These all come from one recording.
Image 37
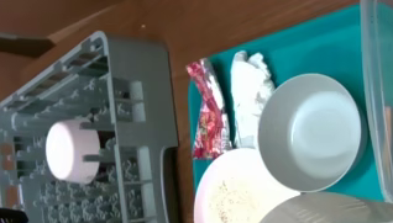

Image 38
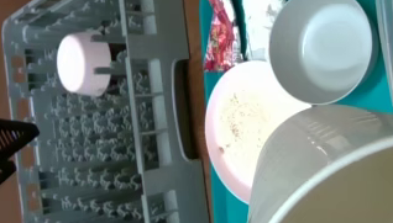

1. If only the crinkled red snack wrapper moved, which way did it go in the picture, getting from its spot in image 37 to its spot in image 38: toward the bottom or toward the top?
toward the top
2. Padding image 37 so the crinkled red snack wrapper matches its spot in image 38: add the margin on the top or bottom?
bottom
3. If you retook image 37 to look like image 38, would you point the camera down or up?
down
